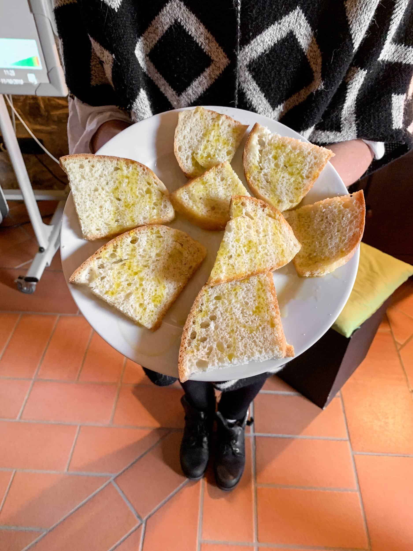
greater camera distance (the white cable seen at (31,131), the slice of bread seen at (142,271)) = the white cable
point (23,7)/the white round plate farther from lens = point (23,7)
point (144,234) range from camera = 48.5 cm
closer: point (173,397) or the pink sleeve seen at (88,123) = the pink sleeve seen at (88,123)
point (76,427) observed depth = 75.3 cm
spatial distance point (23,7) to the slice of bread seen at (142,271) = 41.1 cm
